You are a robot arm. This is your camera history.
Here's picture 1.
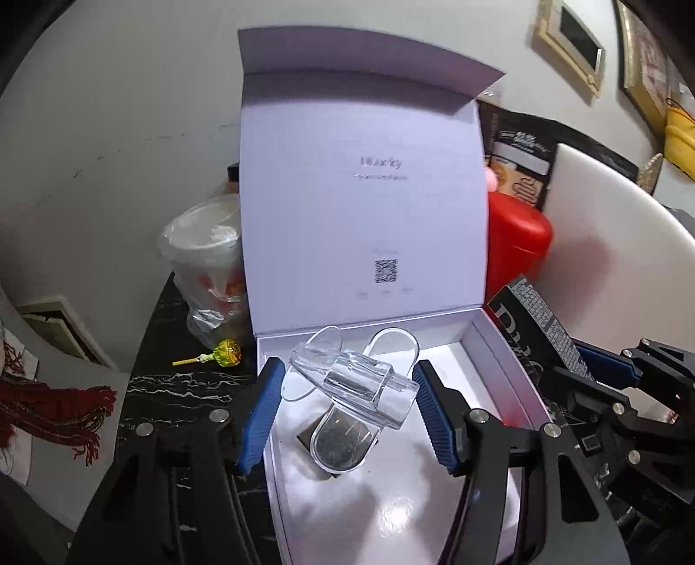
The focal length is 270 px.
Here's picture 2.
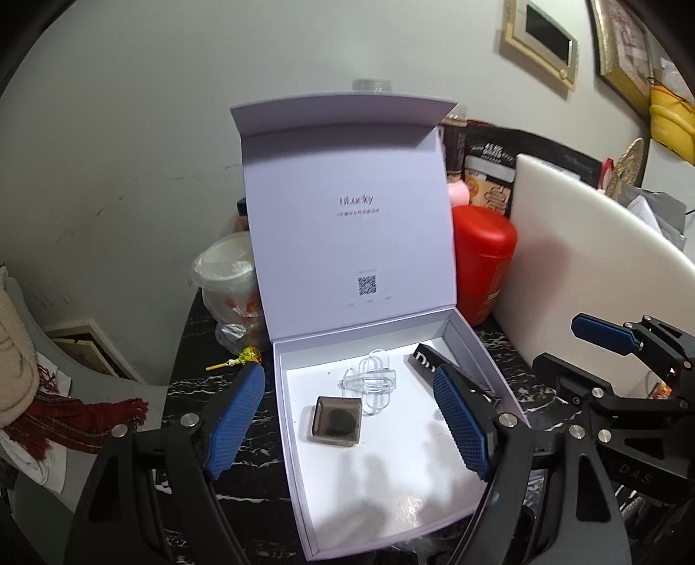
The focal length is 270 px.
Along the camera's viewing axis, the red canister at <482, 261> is 0.283 metres out.
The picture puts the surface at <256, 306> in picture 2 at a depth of 0.292 metres.
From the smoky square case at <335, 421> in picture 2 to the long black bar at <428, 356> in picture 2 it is 0.129 metres.
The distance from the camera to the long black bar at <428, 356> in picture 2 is 0.292 metres.
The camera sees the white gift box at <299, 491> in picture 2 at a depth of 0.193 metres.
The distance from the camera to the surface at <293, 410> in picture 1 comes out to 0.218 metres.
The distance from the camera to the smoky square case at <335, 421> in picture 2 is 0.233 metres.
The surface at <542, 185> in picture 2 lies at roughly 0.223 metres from the camera.
